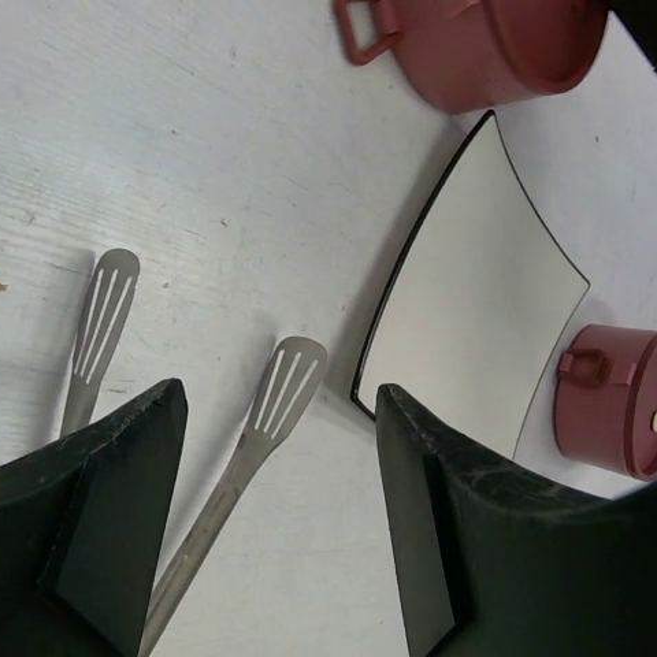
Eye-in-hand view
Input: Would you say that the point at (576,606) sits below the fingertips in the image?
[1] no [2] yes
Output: [2] yes
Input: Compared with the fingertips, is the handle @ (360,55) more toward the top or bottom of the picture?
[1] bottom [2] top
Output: [2] top
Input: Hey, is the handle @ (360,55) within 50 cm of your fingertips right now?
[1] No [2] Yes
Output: [2] Yes
